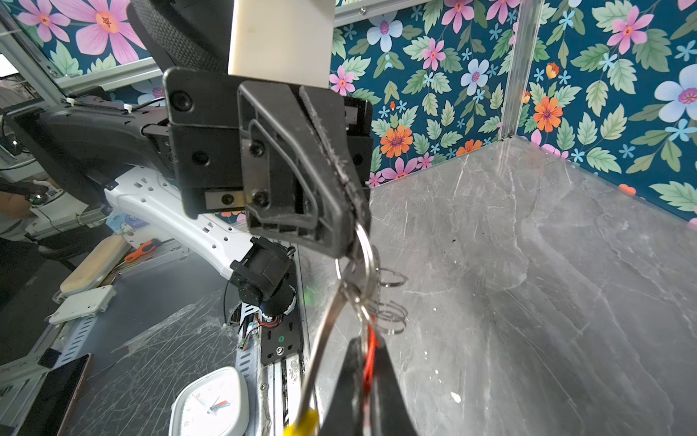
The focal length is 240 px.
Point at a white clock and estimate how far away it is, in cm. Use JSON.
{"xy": [211, 404], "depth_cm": 34.4}
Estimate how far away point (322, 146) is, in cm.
8.2
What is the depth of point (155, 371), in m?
0.429
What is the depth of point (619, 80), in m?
0.505
